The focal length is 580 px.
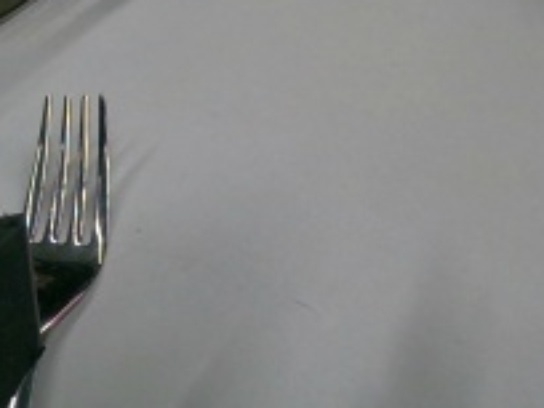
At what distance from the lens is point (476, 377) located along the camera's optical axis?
0.467 feet

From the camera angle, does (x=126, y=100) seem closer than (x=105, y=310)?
No

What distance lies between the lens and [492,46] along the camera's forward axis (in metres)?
0.230

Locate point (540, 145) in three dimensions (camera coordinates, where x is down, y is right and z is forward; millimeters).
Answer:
(-20, 90, 196)

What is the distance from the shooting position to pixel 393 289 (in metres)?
0.156

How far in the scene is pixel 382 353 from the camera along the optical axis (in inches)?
5.68

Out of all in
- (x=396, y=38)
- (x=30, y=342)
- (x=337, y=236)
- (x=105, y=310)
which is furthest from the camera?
(x=396, y=38)

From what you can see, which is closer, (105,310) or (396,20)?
(105,310)

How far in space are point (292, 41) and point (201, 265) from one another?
10.6 centimetres

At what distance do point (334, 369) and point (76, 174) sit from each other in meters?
0.091

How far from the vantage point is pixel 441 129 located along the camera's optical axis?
0.647 feet

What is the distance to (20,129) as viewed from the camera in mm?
181

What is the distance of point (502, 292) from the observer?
158 mm

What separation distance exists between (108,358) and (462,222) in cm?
10.6

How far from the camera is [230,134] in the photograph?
18.7 centimetres

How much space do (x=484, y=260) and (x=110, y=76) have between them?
136mm

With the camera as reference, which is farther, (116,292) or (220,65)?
(220,65)

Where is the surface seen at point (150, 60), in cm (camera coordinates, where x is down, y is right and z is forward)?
(-5.2, -4.4, 20.7)

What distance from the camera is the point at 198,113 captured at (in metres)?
0.192

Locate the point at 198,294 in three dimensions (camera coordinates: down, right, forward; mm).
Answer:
(23, -19, 150)

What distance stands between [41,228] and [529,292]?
0.134 meters

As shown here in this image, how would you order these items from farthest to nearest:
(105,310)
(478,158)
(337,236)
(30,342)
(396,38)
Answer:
(396,38), (478,158), (337,236), (105,310), (30,342)
